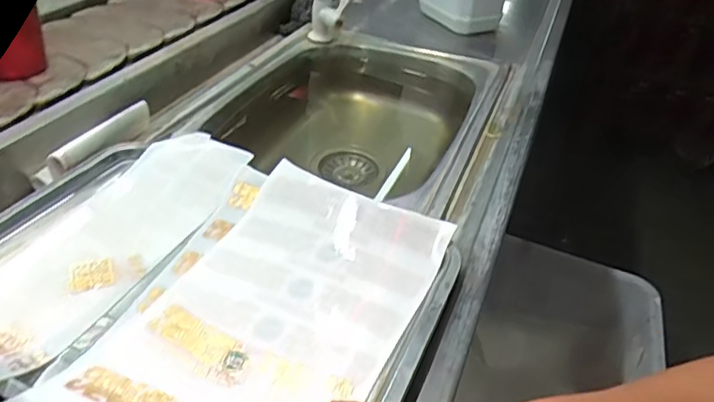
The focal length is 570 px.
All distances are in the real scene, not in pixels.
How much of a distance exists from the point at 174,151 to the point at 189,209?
3.73 inches

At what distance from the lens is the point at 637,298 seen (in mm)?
1187

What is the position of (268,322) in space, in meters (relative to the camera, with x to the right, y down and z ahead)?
(-0.067, 0.093, 0.435)

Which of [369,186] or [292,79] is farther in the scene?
[292,79]

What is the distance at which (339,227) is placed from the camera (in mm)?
521

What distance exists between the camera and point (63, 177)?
0.564 m

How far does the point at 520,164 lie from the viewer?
647mm

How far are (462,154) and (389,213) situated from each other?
177mm

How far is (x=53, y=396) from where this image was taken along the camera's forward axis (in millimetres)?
360

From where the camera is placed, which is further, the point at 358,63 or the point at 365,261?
the point at 358,63

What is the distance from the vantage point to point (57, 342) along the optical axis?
1.347 feet

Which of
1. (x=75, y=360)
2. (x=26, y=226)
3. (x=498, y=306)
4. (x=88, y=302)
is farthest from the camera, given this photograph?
(x=498, y=306)

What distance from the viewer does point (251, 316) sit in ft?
1.446

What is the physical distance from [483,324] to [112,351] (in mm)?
923

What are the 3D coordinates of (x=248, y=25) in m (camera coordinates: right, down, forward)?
(-0.189, -0.306, 0.995)

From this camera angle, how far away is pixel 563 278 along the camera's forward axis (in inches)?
47.81

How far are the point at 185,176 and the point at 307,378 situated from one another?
0.905ft

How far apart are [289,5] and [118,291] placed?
72.3cm

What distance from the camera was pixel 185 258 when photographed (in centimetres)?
48.8

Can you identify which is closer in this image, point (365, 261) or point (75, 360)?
point (75, 360)

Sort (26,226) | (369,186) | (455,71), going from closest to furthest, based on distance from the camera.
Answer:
(26,226) < (369,186) < (455,71)

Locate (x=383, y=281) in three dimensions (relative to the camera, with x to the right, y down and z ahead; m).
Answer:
(0.022, 0.067, 0.478)

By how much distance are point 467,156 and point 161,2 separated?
63.8cm
